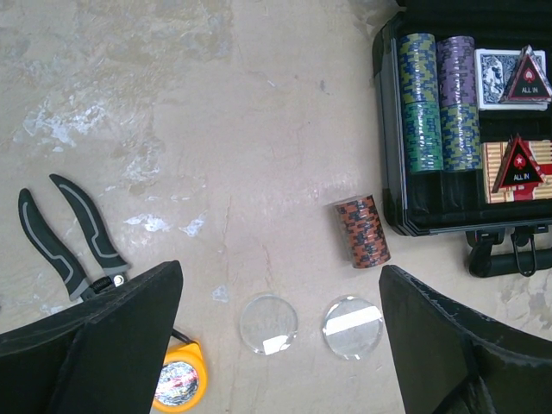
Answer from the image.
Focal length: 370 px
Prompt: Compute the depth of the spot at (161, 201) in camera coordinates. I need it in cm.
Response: About 35.8 cm.

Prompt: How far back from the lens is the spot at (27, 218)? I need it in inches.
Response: About 13.0 in.

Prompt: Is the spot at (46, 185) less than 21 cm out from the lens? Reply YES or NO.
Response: NO.

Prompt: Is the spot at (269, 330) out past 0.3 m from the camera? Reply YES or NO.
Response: YES.

